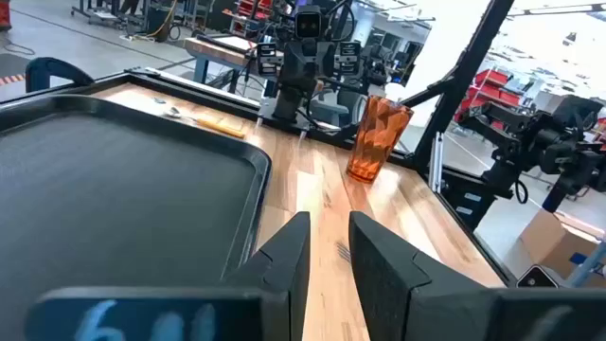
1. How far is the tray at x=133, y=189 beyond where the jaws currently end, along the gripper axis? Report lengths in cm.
Around 23.8 cm
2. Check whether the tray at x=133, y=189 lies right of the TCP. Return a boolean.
False
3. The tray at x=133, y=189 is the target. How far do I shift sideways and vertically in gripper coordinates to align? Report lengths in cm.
Left 21.5 cm / down 8.7 cm
